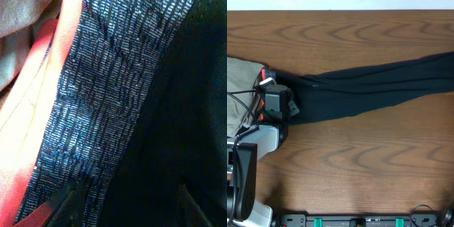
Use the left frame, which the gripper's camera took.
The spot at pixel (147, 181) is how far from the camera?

About 11.2 cm.

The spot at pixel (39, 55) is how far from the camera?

About 11.0 cm.

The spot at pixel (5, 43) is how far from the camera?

About 9.7 cm.

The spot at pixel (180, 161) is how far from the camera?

About 11.9 cm.

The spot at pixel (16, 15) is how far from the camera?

About 7.7 cm.

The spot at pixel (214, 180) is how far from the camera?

About 12.0 cm.

